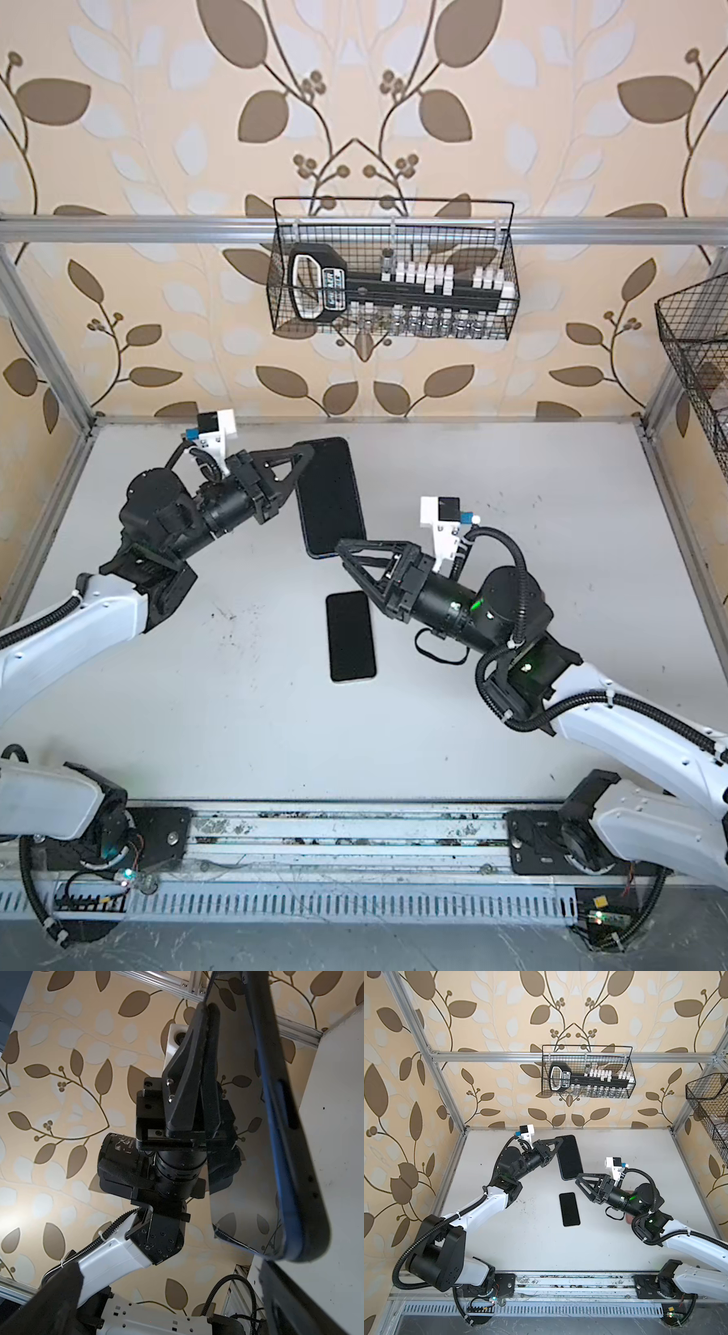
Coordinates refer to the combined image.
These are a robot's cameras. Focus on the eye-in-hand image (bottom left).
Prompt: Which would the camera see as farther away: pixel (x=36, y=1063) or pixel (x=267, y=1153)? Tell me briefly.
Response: Pixel (x=36, y=1063).

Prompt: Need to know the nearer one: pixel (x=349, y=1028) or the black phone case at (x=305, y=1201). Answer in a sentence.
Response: The black phone case at (x=305, y=1201) is closer.

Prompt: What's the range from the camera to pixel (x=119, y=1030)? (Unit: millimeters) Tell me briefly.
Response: Maybe 711 mm.

